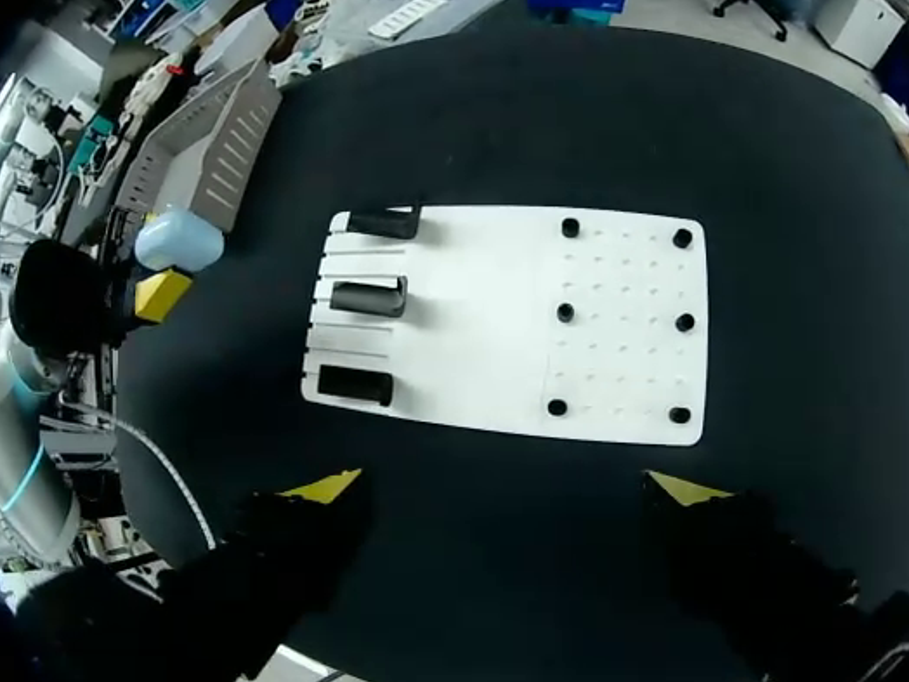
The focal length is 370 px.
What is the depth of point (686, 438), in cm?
21.4
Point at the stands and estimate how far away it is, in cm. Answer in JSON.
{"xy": [366, 297], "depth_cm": 23.3}
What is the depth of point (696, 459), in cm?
21.7
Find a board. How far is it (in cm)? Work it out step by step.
Location: (481, 334)
Edges: (500, 431), (516, 207)
Apparent span = √((516 − 500)² + (431 − 207)²) = 225 px
Real span ≈ 15.7 cm
Depth = focal length × real span ÷ apparent span = 370 × 15.7 ÷ 225 = 25.8 cm
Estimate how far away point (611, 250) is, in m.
0.239
